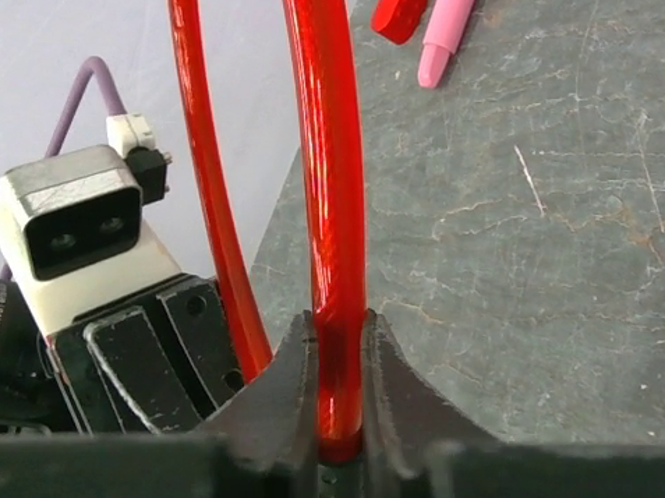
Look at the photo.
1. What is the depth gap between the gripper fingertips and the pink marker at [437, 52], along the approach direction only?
Roughly 15.8 in
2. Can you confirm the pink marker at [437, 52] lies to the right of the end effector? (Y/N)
Y
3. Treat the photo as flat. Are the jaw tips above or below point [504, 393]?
Above
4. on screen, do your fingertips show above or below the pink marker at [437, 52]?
Below
